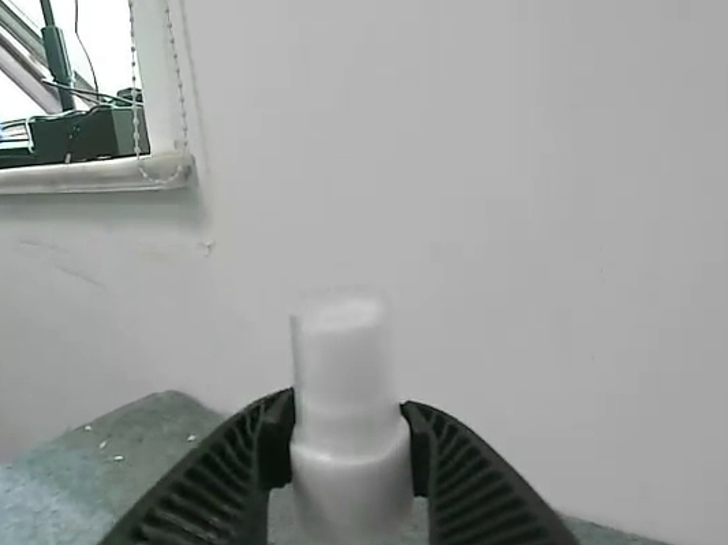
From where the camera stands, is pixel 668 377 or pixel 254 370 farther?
pixel 254 370

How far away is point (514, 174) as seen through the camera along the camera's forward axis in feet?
1.205

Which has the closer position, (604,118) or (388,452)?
(388,452)

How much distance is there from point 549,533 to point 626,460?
1.023 ft

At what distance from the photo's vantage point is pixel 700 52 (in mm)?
301

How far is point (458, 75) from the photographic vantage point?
37.3 centimetres

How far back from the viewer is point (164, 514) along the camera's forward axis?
9.0cm

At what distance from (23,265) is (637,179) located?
2.367 ft

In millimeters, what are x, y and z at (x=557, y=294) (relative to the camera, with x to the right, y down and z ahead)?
(114, 13, 363)

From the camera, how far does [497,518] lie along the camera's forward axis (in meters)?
0.091

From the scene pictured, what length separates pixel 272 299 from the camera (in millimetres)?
523

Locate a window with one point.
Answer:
(21,25)

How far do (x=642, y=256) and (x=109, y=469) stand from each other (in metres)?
0.460

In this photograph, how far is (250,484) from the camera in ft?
0.330

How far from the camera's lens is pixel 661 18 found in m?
0.305

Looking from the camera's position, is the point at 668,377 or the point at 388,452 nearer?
the point at 388,452

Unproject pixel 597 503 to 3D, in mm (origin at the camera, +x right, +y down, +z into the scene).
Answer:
(144, 142, 379)

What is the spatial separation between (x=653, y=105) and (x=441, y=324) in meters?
0.179
